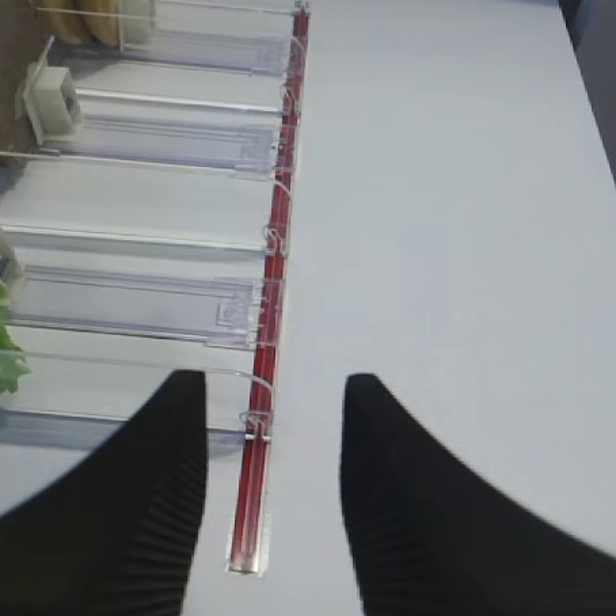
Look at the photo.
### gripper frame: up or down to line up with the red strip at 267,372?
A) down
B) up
A) down

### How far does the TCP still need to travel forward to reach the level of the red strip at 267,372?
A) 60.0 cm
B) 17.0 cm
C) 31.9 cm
B) 17.0 cm

